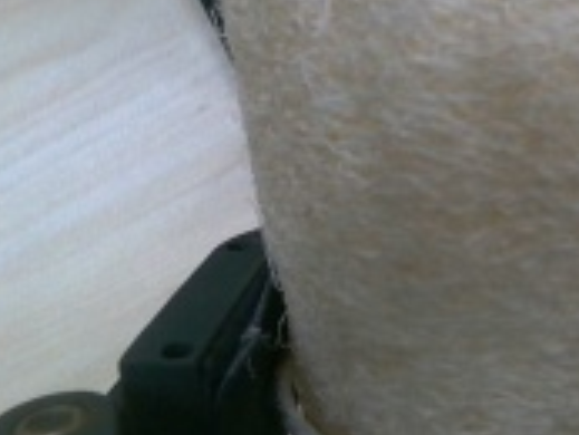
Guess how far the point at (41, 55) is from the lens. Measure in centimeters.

22.6 centimeters

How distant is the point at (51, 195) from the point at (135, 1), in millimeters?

61 millimeters

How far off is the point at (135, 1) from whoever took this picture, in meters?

0.226 meters

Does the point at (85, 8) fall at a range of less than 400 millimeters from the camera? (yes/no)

yes

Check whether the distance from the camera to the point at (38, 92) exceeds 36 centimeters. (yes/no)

no

